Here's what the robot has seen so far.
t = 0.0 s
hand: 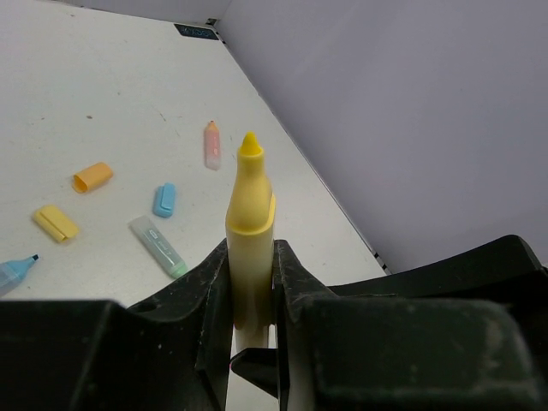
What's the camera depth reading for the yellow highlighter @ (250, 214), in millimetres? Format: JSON {"result_mm": 94}
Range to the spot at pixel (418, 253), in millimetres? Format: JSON {"result_mm": 697}
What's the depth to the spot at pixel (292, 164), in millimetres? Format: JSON {"result_mm": 678}
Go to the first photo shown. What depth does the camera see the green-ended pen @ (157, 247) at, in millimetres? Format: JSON {"result_mm": 400}
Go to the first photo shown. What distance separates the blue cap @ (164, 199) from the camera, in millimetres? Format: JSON {"result_mm": 434}
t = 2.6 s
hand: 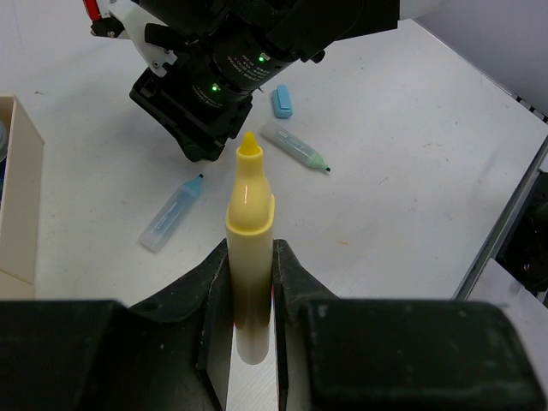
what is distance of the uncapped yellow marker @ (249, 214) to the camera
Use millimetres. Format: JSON {"result_mm": 94}
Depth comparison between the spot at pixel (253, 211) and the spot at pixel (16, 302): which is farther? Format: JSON {"result": "spot at pixel (253, 211)"}
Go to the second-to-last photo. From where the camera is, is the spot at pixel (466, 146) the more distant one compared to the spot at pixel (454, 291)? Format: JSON {"result": true}
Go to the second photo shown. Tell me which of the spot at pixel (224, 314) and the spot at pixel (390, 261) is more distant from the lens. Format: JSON {"result": "spot at pixel (390, 261)"}
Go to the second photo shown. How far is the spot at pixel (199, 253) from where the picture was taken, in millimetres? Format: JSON {"result_mm": 364}
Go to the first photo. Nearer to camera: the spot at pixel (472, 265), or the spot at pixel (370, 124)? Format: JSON {"result": "spot at pixel (472, 265)"}
